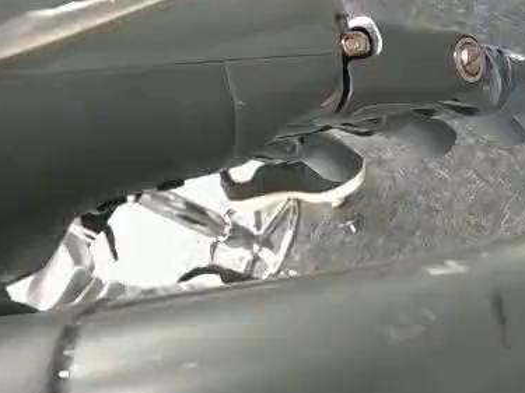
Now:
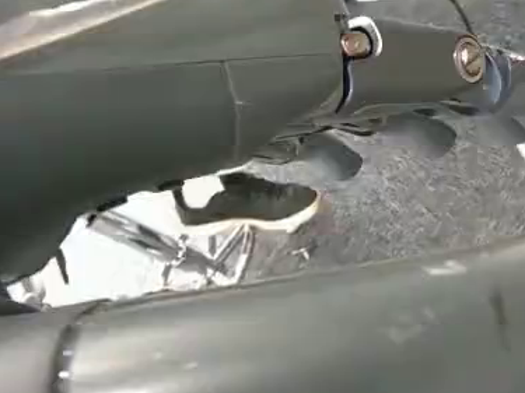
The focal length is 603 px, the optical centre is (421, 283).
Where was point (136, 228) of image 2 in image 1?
[183, 204]
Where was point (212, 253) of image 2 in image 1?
[257, 229]
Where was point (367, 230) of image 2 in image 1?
[415, 199]
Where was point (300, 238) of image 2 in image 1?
[346, 211]
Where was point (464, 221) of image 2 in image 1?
[517, 186]
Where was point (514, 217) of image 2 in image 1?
out of view
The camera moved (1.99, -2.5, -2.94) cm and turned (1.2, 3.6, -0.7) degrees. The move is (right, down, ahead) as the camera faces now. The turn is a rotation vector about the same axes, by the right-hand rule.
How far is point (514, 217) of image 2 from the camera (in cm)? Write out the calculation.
In image 1: out of view, so can't triangulate
Depth ≈ 78.1 cm
